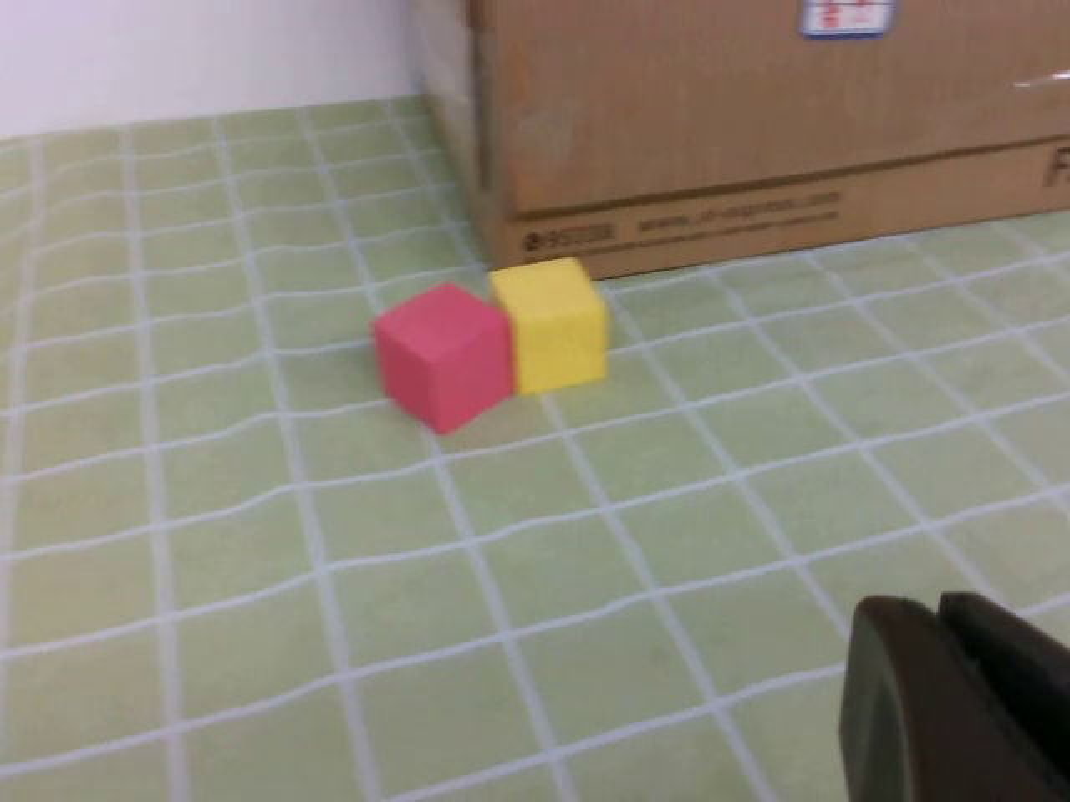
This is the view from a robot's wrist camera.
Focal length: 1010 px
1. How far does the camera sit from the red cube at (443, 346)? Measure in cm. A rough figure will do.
36 centimetres.
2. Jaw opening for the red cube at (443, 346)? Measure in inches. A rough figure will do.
2 inches.
